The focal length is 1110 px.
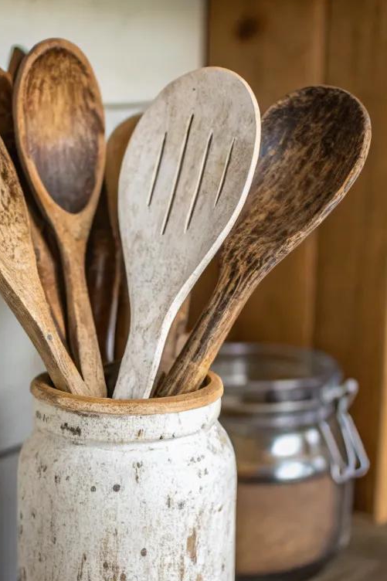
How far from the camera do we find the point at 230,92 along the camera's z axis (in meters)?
0.72

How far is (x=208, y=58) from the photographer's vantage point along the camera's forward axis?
115cm

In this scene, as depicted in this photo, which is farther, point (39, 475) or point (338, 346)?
point (338, 346)

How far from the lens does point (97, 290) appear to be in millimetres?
814

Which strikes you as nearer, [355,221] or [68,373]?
[68,373]

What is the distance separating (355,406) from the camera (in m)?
1.12

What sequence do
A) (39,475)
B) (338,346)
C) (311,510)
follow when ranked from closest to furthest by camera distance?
(39,475)
(311,510)
(338,346)

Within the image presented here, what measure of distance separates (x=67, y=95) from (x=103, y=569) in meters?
0.32

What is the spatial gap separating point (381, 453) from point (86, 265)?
1.44ft

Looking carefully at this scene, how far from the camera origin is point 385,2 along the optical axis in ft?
3.45

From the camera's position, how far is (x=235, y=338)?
3.93 feet

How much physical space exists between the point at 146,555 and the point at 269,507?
0.25 metres

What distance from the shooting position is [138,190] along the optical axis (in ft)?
2.49

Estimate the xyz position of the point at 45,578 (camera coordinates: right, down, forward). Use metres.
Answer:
(-0.10, 0.19, 0.71)

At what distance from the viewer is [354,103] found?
0.77 m

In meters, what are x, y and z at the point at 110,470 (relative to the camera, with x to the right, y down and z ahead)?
(-0.05, 0.11, 0.69)

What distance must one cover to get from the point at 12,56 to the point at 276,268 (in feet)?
1.40

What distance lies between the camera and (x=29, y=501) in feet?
2.35

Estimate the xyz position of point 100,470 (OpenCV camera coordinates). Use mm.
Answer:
(-57, 112, 686)

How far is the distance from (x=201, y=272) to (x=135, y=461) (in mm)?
129

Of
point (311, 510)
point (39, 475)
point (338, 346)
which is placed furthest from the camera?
point (338, 346)

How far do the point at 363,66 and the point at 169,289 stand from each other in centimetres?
44

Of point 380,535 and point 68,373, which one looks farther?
point 380,535
